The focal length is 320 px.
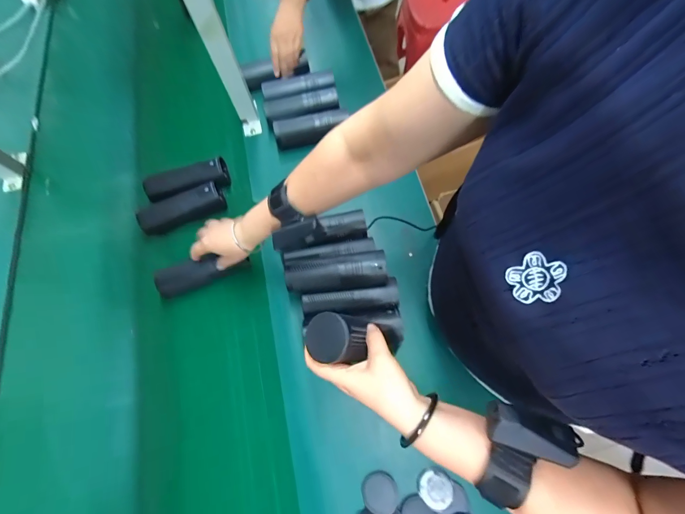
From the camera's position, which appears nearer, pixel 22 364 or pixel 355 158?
pixel 355 158

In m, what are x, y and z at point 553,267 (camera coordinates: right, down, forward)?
(0.140, 0.007, 0.210)

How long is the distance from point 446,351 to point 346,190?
0.379m

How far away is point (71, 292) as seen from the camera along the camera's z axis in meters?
0.613

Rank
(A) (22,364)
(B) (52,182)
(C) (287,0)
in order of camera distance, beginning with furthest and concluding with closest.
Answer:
(B) (52,182) > (C) (287,0) > (A) (22,364)

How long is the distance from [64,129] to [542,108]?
1.092m

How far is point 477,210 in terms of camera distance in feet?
0.819

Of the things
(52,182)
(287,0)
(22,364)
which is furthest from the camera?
(52,182)

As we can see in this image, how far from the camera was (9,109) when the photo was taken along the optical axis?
36.69 inches

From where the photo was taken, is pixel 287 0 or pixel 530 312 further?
pixel 287 0

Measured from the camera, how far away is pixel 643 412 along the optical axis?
167 mm

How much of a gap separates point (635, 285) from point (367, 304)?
0.386 meters

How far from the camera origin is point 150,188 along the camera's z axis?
0.637 m

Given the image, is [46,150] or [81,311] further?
[46,150]

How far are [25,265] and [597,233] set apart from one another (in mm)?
884

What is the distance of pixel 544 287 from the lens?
215mm

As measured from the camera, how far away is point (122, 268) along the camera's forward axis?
63.1 cm

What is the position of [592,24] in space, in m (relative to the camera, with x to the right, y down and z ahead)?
(0.138, -0.128, 0.175)

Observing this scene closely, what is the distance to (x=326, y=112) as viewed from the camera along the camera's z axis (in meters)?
0.672

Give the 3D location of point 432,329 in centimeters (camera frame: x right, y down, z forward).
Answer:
(17.4, 14.1, 61.5)

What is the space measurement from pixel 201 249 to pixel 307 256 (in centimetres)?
17.0

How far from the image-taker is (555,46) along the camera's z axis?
0.187 meters

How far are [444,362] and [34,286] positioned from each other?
0.794 metres
